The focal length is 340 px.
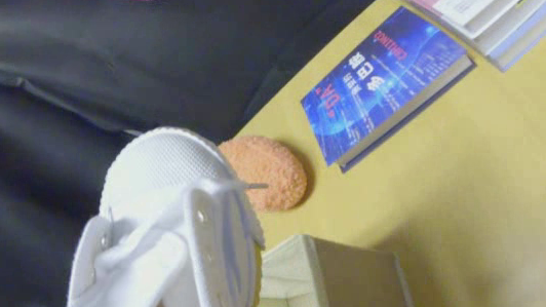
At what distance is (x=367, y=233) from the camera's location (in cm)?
41.6

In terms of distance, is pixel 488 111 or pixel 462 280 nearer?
pixel 462 280

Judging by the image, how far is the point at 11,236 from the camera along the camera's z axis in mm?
472

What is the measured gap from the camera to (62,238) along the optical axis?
1.775 ft

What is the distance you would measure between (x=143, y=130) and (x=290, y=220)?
20.21 inches

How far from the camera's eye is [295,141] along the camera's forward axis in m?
0.621

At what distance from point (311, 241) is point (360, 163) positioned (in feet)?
0.764

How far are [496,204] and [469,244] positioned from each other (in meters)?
0.057

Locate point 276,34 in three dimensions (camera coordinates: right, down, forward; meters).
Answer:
(0.014, -0.311, 0.722)

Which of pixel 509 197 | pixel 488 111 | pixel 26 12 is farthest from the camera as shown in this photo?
pixel 26 12

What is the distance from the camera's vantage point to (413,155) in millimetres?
415

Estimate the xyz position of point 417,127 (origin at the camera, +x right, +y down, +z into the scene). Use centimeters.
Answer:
(19.5, -4.4, 42.6)

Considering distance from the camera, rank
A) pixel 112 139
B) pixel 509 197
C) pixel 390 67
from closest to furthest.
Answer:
pixel 509 197
pixel 390 67
pixel 112 139

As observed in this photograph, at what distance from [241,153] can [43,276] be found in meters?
0.453

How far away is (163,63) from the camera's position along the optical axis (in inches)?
28.25

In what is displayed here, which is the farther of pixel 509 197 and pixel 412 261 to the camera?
pixel 412 261

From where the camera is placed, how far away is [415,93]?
1.321 feet

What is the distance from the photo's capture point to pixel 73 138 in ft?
2.248

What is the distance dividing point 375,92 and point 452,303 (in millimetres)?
327

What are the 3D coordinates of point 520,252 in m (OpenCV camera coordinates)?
(0.253, 0.100, 0.255)

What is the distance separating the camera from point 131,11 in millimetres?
610

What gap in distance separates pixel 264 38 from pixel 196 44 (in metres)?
0.151

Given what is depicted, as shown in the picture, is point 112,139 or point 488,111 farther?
point 112,139
